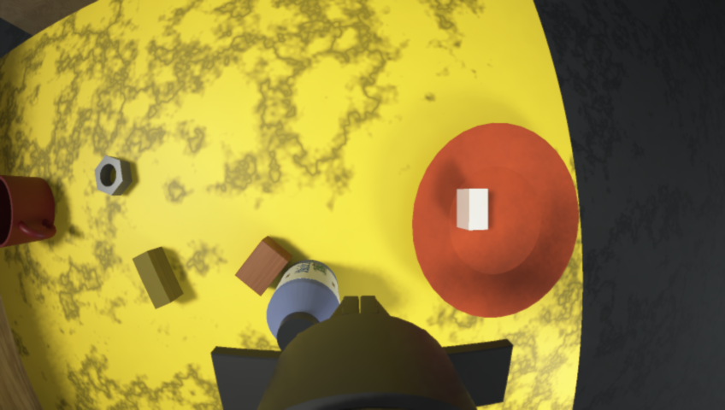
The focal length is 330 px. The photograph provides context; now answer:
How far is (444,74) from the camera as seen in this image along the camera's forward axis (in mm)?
333

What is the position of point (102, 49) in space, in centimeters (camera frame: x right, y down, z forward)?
(-32.3, -19.4, 29.0)

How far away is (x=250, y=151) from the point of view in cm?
31.5

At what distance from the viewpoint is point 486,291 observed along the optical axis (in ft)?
1.09

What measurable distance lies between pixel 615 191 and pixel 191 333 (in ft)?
4.73

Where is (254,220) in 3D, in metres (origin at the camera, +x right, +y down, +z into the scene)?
(-0.108, 0.016, 0.318)

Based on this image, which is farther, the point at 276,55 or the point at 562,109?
the point at 562,109

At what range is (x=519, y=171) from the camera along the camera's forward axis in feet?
1.12

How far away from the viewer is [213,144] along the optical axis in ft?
1.02

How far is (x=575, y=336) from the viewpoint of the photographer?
0.36 m

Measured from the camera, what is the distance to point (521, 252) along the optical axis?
1.129 feet

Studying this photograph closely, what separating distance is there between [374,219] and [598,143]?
1.19m

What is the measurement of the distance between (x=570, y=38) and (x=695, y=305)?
5.593 feet

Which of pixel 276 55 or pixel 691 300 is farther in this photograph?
pixel 691 300

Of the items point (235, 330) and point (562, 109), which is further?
point (562, 109)

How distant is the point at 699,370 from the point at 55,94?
3.22m

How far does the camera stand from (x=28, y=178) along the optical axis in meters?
0.26
